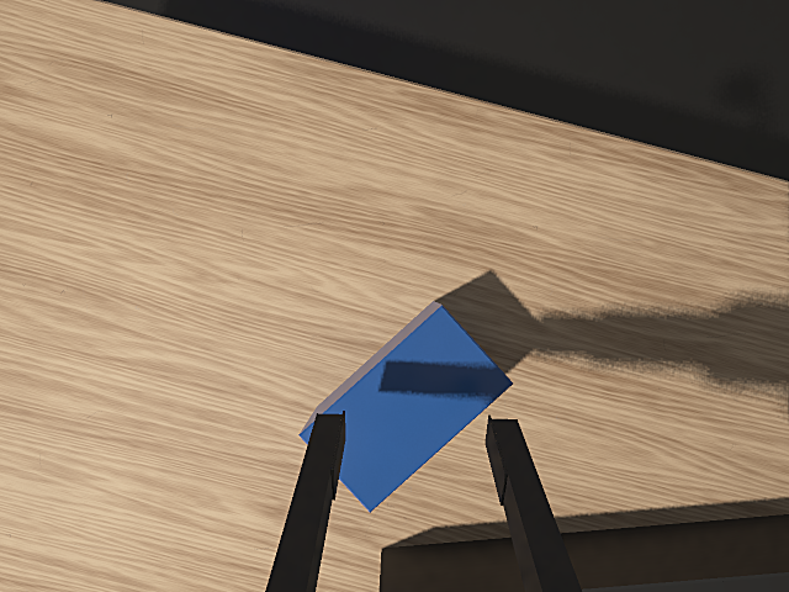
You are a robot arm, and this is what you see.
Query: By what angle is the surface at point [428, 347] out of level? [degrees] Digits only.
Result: 0
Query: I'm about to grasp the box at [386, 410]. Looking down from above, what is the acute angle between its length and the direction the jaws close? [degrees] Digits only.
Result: 44
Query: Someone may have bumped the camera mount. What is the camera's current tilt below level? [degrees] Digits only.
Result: 89
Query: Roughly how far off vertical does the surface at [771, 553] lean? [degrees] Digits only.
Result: 0
